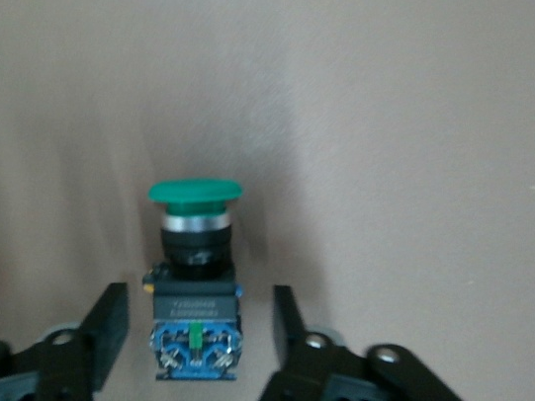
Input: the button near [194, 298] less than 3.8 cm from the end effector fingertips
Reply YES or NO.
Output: YES
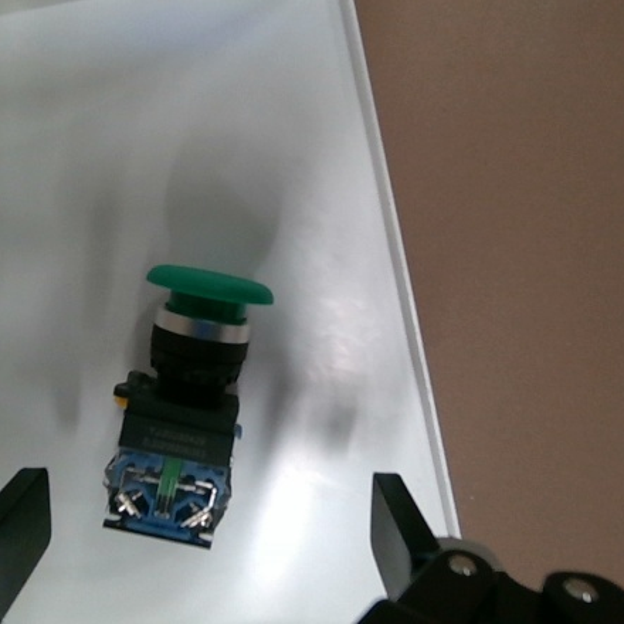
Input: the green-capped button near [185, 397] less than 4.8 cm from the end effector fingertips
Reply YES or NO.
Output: YES
